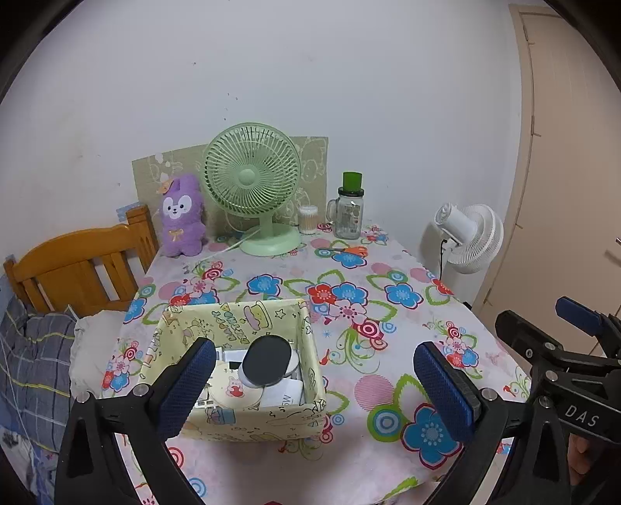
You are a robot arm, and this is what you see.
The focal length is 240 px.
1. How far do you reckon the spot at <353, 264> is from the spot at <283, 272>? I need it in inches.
6.8 inches
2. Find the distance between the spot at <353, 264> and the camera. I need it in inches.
22.7 inches
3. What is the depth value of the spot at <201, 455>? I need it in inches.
8.0 inches
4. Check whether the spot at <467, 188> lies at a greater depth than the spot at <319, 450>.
yes
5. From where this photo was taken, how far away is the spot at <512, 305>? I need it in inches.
40.1 inches
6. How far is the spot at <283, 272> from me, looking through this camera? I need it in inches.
21.3 inches
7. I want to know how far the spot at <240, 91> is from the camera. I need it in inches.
19.8 inches
